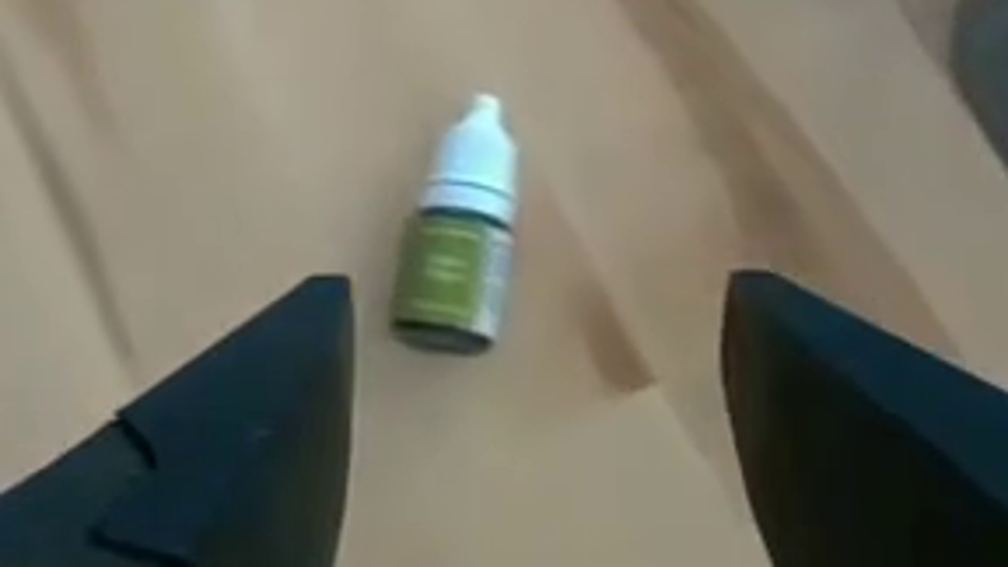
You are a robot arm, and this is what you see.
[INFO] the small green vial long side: 48 mm
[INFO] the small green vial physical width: 17 mm
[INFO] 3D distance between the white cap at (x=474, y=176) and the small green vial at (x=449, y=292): 22 mm
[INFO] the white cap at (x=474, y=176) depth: 209 mm
